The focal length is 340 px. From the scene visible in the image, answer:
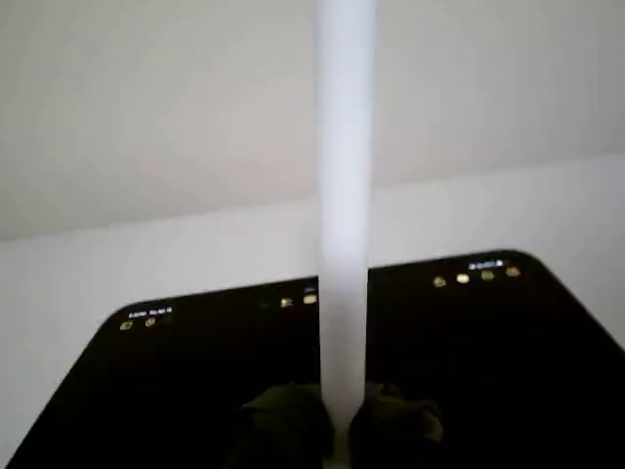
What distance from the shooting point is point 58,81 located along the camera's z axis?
10.20 inches

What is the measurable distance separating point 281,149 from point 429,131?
115mm

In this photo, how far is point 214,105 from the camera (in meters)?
0.26

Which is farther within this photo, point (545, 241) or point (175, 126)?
point (175, 126)

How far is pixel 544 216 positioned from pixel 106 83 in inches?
12.33

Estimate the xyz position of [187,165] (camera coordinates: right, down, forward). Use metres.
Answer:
(-0.081, -0.076, 0.282)

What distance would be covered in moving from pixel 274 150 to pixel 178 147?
0.259ft

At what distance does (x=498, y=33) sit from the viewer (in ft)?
0.76

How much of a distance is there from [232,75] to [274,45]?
36 millimetres

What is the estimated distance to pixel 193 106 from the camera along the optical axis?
260 mm

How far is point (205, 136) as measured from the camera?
0.883ft

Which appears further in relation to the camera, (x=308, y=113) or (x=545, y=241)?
(x=308, y=113)

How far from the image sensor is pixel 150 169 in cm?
28.6

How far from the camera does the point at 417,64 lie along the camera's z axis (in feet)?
0.80

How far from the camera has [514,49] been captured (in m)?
0.23

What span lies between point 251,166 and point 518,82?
205 mm

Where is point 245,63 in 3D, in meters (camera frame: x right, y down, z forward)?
(-0.028, -0.137, 0.243)

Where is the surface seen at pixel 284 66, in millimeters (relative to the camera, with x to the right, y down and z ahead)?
(0, -135, 242)

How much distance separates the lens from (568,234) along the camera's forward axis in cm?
18.2

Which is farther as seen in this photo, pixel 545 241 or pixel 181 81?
pixel 181 81

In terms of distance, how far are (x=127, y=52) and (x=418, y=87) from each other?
21.4cm
